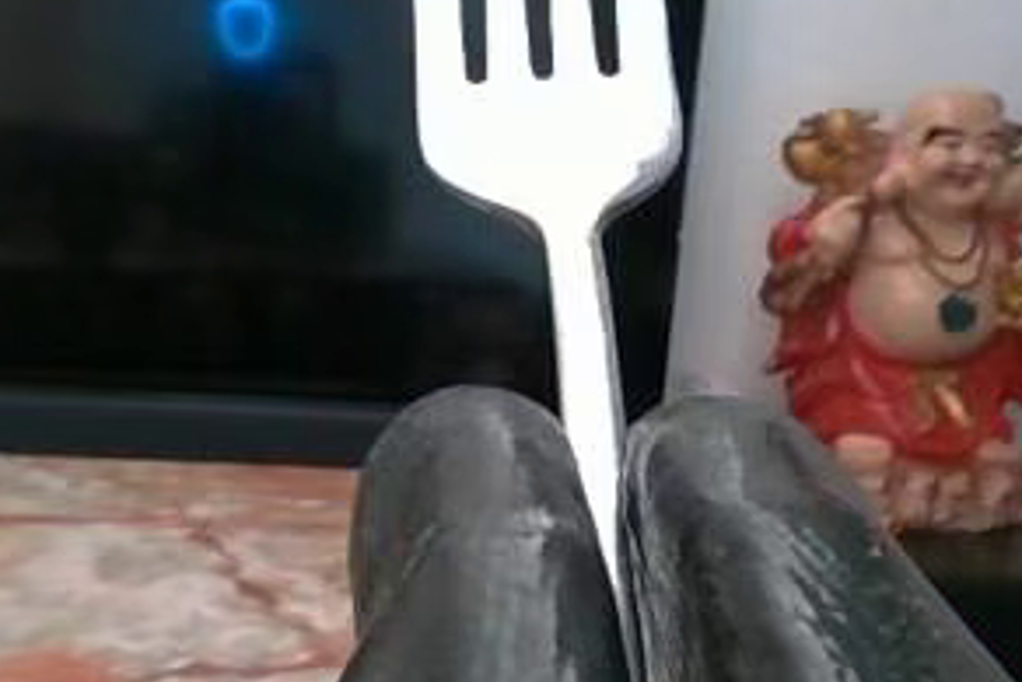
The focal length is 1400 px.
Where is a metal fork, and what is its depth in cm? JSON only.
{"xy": [561, 148], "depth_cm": 12.3}
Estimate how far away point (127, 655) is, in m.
0.587
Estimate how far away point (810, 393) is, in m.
1.423
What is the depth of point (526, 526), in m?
0.079
